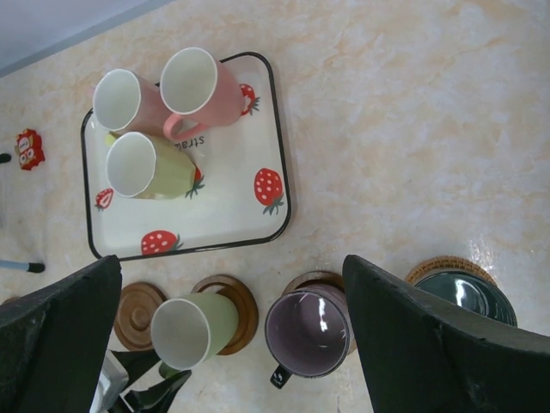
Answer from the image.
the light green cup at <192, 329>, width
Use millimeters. approximately 77 mm
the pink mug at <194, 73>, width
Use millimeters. approximately 94 mm
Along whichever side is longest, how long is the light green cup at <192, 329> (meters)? approximately 0.110 m
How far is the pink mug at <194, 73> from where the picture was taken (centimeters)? approximately 46.9 cm
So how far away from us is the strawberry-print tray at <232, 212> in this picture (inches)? approximately 20.8 in
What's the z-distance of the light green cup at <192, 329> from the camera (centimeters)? approximately 46.6 cm
